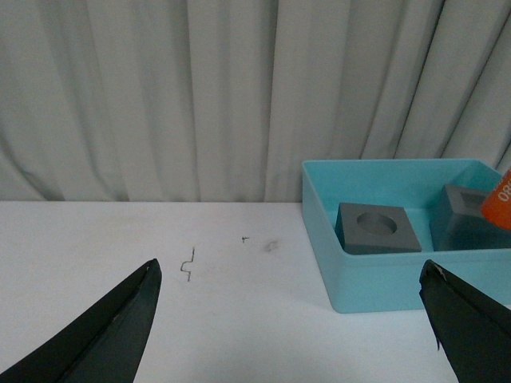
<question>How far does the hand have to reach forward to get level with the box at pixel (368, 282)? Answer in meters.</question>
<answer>0.187 m ahead.</answer>
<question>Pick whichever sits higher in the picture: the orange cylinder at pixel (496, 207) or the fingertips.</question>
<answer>In the picture, the orange cylinder at pixel (496, 207) appears higher than the fingertips.</answer>
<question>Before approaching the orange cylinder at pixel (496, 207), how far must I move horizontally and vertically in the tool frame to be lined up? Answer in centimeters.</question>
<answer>It's 26.3 cm to the right and 12.0 cm down in the gripper's frame.</answer>
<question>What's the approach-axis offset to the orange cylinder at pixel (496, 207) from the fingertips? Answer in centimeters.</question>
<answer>Around 22.4 cm forward.</answer>
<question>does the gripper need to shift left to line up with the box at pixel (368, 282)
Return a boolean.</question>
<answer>False</answer>
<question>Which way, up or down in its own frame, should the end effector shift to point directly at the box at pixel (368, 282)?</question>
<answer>For pointing at the box at pixel (368, 282), the required vertical shift in the end effector's frame is down.</answer>
